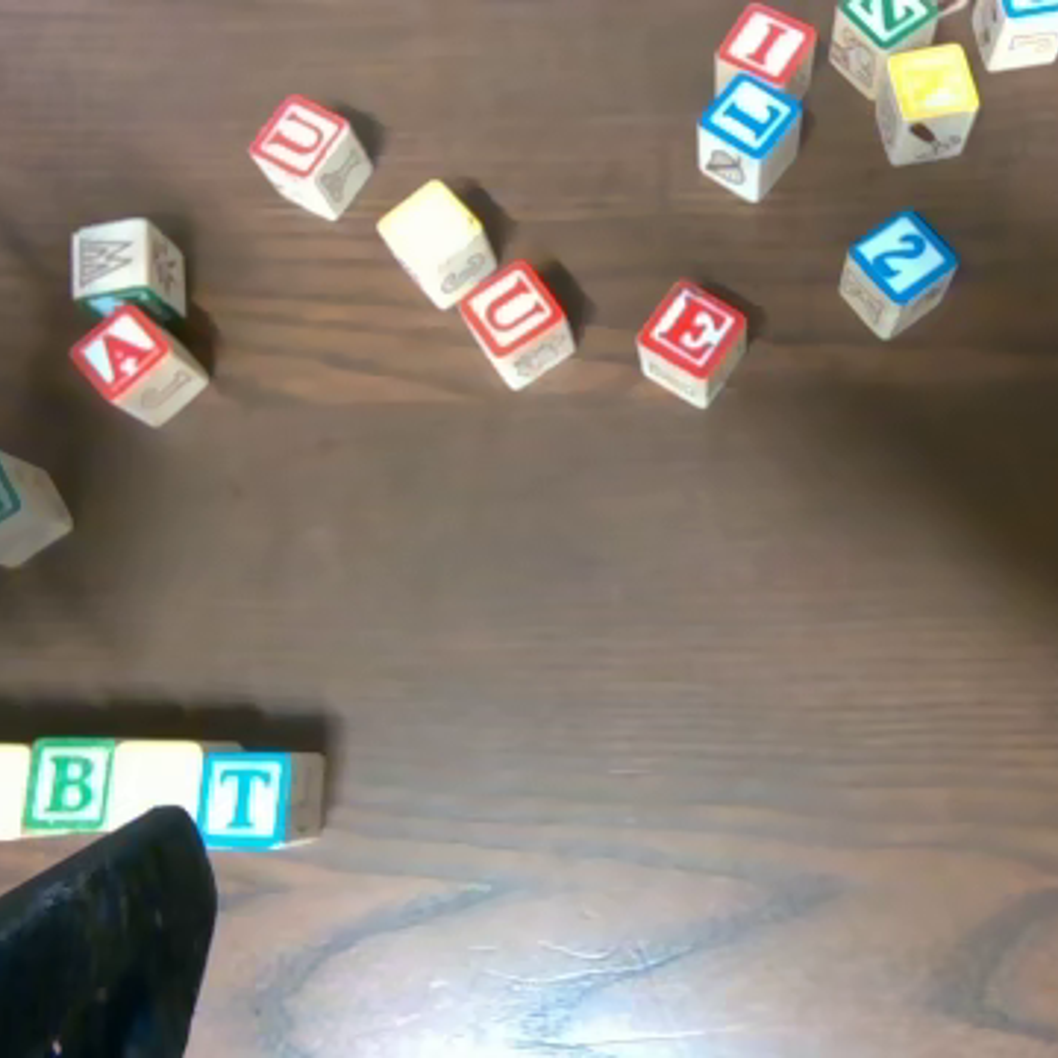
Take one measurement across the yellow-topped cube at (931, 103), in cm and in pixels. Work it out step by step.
Real span ≈ 3.8 cm
Edges: (877, 114), (977, 94)
Span in the image = √((977 − 877)² + (114 − 94)²) = 102 px
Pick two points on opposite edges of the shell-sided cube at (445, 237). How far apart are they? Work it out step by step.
Real span ≈ 3.2 cm
Edges: (407, 269), (473, 215)
Span in the image = √((473 − 407)² + (269 − 215)²) = 85 px
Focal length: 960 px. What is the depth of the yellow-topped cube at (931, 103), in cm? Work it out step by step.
Distance from the camera = focal length × real span ÷ span in the image = 960 × 3.8 ÷ 102 = 35.8 cm
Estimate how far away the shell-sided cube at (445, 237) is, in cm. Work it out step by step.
Distance from the camera = focal length × real span ÷ span in the image = 960 × 3.2 ÷ 85 = 36.1 cm
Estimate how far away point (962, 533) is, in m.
0.352
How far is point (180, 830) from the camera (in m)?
0.089
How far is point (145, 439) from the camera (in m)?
0.376
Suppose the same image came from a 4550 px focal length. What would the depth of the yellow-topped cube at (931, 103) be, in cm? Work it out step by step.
Distance from the camera = focal length × real span ÷ span in the image = 4550 × 3.8 ÷ 102 = 169.5 cm
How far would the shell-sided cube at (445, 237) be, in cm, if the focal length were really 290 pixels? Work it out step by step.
Distance from the camera = focal length × real span ÷ span in the image = 290 × 3.2 ÷ 85 = 10.9 cm
